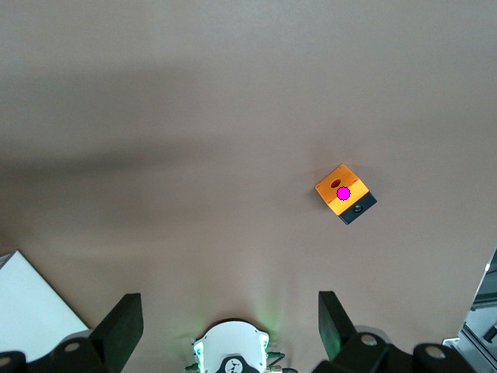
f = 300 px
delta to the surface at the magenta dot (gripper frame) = Right 17.8 cm, up 0.6 cm, forward 36.6 cm
